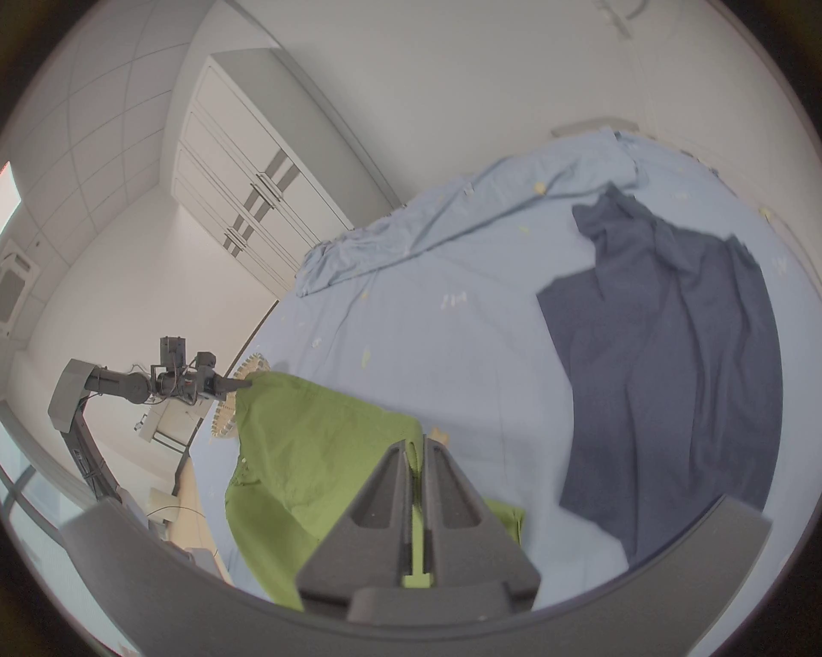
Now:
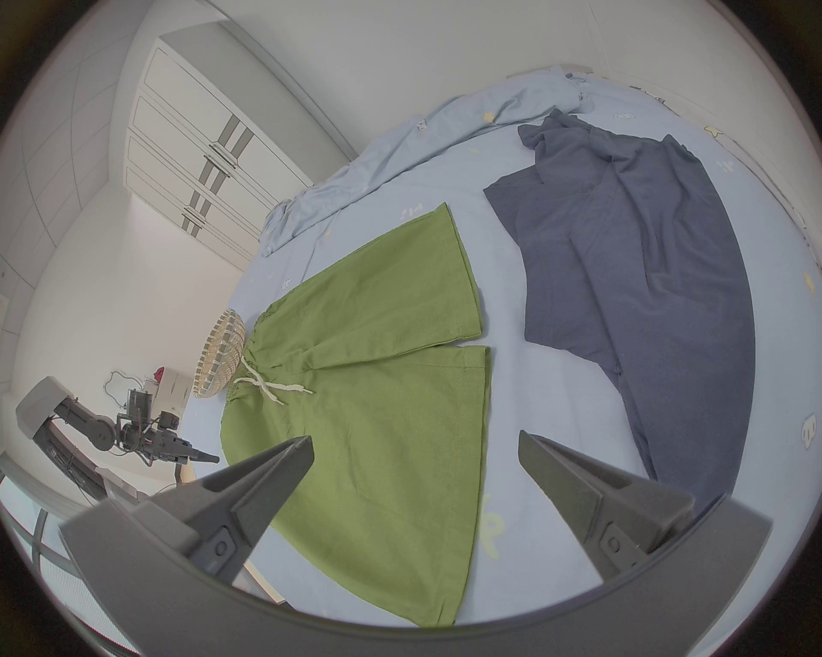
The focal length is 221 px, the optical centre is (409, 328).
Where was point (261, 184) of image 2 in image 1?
[303, 220]
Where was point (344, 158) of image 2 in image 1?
[385, 201]
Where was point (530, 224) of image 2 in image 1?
[585, 358]
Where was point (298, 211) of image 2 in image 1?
[336, 259]
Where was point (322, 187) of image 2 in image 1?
[362, 239]
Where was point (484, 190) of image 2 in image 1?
[538, 295]
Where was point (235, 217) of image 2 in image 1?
[276, 246]
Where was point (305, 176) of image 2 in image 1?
[347, 219]
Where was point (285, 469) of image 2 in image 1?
on the gripper
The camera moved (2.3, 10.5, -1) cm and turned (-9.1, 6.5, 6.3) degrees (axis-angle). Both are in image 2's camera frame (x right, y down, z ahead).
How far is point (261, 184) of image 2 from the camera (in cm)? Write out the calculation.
In image 1: (303, 220)
Lens distortion: too large to triangulate
Depth ≈ 109.7 cm
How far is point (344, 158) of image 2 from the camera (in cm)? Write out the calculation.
In image 1: (385, 201)
Lens distortion: too large to triangulate
Depth ≈ 134.8 cm
